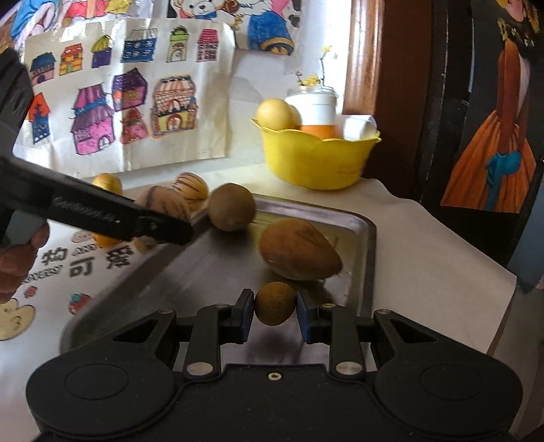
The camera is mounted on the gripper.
- distance camera to the point at <316, 60>: 42.4 cm
- the point at <348, 58> camera depth: 39.9 cm
- more distant of the small brown fruit at <274, 303> / the point at <144, 163>: the point at <144, 163>
- the point at <215, 216> depth estimate: 27.1 cm
- closer to camera (the point at <113, 75> vs the point at <196, 272>): the point at <196, 272>
- Distance (the small brown fruit at <274, 303>, the point at <389, 272>): 15.7 cm
